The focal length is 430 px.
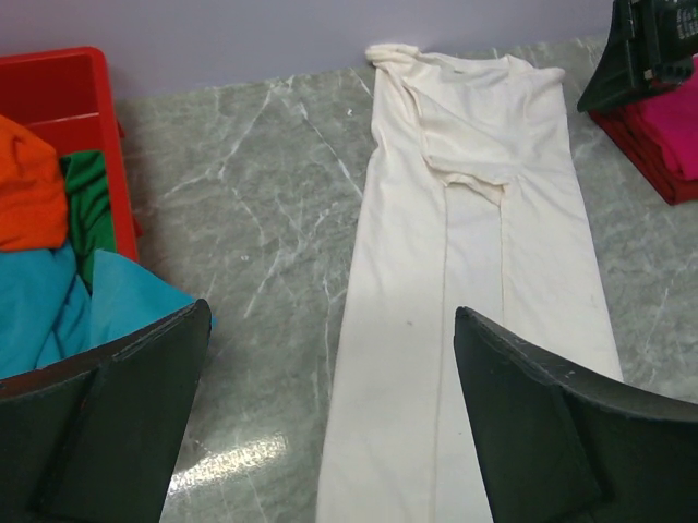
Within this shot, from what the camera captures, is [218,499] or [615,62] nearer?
[218,499]

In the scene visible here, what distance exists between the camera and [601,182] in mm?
542

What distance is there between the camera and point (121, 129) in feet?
1.612

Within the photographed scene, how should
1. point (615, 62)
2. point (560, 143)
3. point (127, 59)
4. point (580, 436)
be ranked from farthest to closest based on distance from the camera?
point (560, 143), point (127, 59), point (615, 62), point (580, 436)

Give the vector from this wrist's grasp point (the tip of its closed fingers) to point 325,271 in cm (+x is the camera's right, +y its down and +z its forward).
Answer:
(-1.7, -1.0, 29.0)

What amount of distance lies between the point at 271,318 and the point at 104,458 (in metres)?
0.324

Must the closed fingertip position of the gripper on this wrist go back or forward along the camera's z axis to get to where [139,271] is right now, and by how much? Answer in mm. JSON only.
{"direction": "forward", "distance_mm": 181}

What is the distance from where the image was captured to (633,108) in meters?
0.565

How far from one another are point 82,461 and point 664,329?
0.528m

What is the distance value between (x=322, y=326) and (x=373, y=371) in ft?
0.212

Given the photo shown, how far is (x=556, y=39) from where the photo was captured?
2.287 ft

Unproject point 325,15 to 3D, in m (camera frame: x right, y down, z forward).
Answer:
(-0.028, -0.317, 0.539)

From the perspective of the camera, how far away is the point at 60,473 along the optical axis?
0.241ft

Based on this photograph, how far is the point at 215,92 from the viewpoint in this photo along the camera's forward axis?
561mm

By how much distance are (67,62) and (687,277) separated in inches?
28.76

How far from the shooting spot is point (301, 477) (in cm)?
34.5

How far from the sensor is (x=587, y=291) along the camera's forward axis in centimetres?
45.3

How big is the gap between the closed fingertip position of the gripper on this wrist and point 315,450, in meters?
0.249

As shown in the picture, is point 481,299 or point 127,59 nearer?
point 481,299

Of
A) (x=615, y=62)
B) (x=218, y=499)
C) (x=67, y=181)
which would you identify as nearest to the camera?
(x=218, y=499)

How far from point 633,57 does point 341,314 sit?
41.8cm

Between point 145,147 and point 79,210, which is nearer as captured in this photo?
point 79,210

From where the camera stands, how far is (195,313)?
5.36 inches

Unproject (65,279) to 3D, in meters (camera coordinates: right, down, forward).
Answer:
(-0.248, 0.013, 0.373)

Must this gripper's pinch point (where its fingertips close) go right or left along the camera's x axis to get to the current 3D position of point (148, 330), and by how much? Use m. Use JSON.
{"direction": "left", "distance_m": 0.048}

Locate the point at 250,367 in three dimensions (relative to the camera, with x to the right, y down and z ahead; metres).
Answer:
(-0.088, 0.094, 0.385)

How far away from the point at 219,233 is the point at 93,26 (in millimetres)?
272
